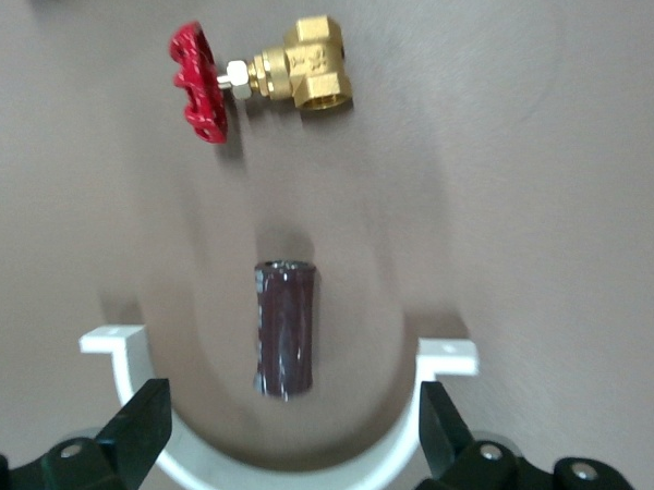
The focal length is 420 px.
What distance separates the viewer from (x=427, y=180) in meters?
0.202

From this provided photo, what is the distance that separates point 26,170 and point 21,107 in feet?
0.117

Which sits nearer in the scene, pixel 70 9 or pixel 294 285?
pixel 294 285

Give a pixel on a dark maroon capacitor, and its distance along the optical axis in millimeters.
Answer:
(287, 327), 198 millimeters

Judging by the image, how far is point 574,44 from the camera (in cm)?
18.3

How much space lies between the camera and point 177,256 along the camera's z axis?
9.06 inches

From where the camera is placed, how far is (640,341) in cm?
19.3

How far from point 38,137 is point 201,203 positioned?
10.6 centimetres

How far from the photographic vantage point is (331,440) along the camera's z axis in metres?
0.226

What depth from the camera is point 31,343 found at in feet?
0.838

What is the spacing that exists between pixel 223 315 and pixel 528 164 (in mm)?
170

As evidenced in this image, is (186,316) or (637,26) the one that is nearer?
(637,26)

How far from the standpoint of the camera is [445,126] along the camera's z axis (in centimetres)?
19.7

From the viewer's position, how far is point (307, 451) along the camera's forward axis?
0.753 ft

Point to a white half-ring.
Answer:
(298, 478)

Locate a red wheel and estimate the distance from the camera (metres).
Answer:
[197,81], 0.170 metres

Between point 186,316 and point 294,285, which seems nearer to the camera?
point 294,285

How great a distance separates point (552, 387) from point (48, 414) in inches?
11.40

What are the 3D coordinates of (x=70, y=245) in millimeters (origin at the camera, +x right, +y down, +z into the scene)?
(-149, 0, 242)

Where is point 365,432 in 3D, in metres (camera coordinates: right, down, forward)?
(0.020, 0.099, 0.222)
